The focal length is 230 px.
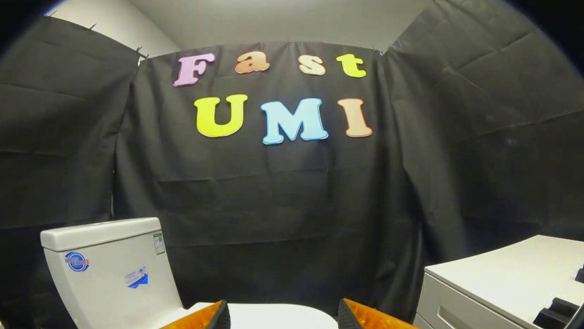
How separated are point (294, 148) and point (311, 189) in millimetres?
285

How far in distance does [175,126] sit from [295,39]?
4.563 ft

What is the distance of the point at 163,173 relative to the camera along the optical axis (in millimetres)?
1147

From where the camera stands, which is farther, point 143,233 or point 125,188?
point 125,188

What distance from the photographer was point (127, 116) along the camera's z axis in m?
1.203

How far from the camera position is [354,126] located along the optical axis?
53.38 inches

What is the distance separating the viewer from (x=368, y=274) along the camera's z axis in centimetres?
110.3

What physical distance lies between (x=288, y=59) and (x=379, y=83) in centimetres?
67.8

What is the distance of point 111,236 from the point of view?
36.6 cm

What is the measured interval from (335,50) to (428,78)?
2.806 ft

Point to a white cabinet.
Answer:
(505, 290)

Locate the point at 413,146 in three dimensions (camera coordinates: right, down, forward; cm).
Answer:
(63.3, -13.3, 109.7)

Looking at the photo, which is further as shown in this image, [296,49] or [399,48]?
[296,49]

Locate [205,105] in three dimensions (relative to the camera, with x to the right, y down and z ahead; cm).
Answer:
(-53.9, -45.4, 136.5)

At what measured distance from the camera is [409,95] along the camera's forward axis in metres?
1.196

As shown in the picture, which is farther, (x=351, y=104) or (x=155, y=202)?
(x=351, y=104)

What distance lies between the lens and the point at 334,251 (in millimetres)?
1119

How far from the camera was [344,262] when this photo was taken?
3.631ft
